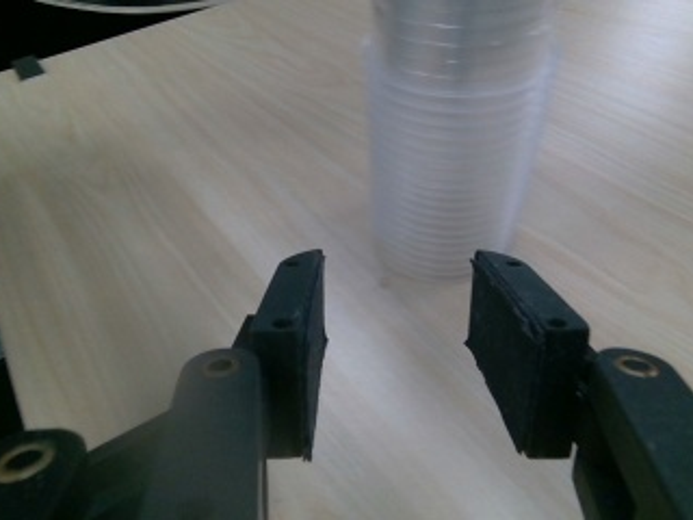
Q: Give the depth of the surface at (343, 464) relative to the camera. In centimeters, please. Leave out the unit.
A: 16.3
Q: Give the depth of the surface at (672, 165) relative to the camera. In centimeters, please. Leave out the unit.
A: 25.9
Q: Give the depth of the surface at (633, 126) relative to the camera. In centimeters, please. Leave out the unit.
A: 28.8
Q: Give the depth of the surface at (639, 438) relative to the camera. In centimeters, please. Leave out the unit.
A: 5.4
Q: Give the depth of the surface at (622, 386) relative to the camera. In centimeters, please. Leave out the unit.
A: 6.3
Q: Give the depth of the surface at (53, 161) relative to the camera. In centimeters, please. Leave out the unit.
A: 31.3
